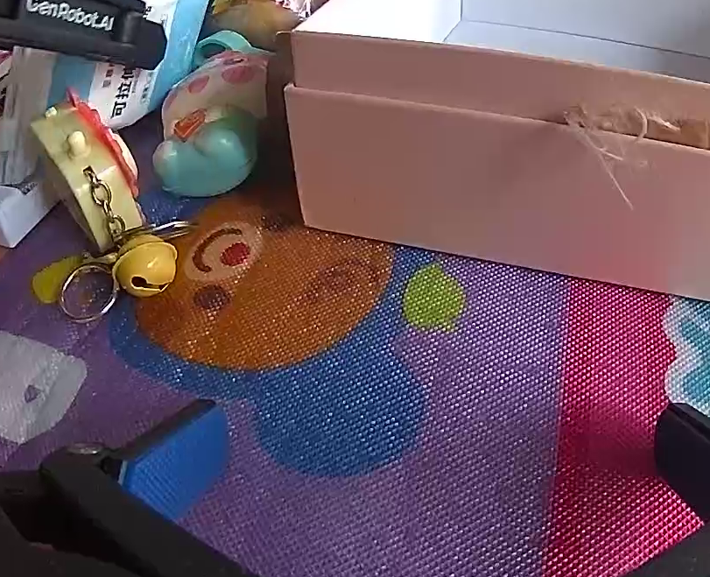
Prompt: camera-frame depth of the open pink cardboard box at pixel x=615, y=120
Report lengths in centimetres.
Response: 14.5 centimetres

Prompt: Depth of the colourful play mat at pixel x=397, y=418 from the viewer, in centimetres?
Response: 15.7 centimetres

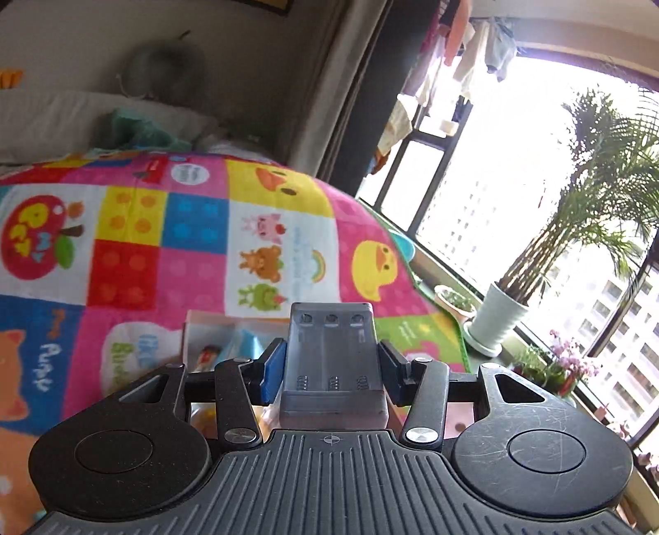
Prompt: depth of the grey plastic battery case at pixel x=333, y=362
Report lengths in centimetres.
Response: 13.0 centimetres

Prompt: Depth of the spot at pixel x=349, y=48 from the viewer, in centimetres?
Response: 69.9 centimetres

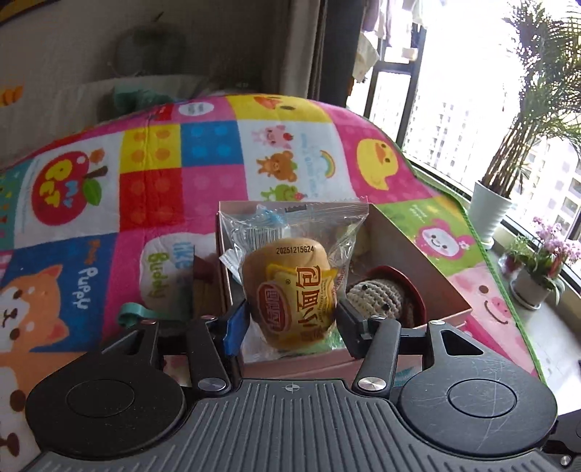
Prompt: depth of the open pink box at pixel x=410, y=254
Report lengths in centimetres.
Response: 26.9 centimetres

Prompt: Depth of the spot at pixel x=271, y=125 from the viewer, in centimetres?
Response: 45.4 centimetres

